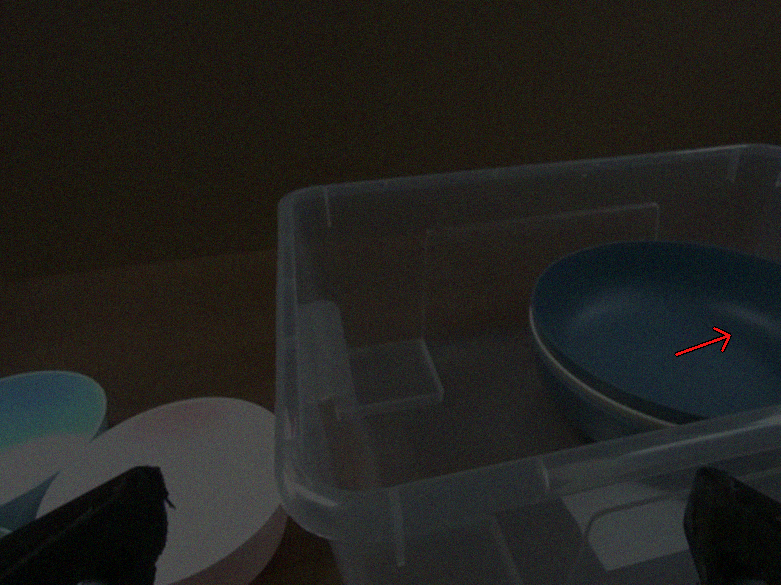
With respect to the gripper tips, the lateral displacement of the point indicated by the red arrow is 8 inches to the right.
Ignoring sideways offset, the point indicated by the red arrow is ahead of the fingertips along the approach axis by 10 inches.
